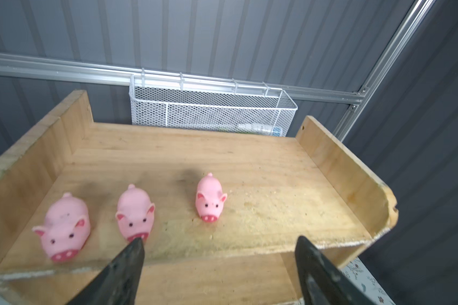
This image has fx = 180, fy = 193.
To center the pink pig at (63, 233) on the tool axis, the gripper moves 12.0 centimeters to the left and 3.4 centimeters down.
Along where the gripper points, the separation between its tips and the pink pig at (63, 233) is 3.7 centimeters.
